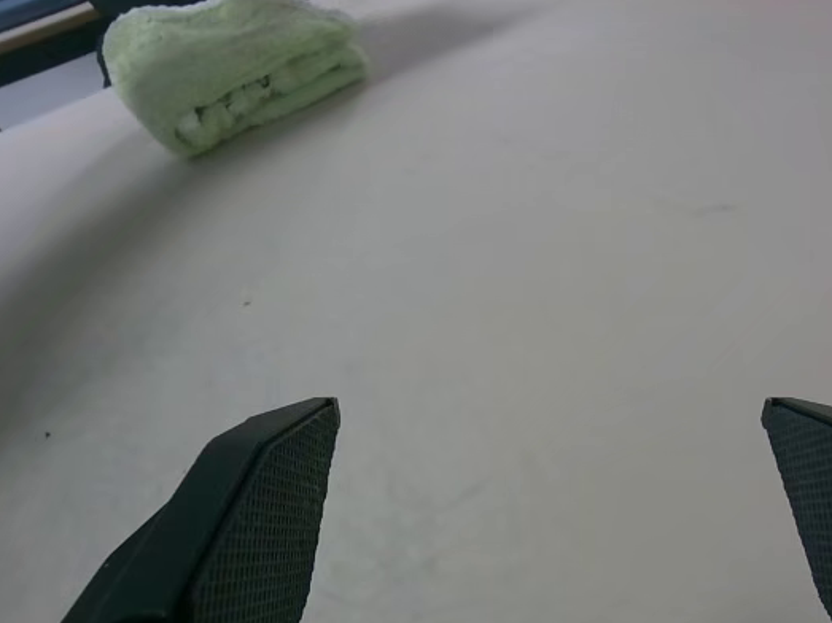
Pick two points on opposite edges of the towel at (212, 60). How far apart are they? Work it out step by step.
True size ≈ 14.3 cm
Edges: (123, 101), (323, 10)
Size in pixels = √((323 - 123)² + (101 - 10)²) = 220 px
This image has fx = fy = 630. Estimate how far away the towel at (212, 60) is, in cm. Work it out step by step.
Depth = focal length × true size / size in pixels = 630 × 14.3 / 220 = 41.0 cm
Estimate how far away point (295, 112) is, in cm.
42.6
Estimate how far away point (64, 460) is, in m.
0.23
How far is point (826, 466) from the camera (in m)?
0.09
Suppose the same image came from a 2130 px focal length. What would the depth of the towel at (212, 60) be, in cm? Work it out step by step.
Depth = focal length × true size / size in pixels = 2130 × 14.3 / 220 = 138.4 cm
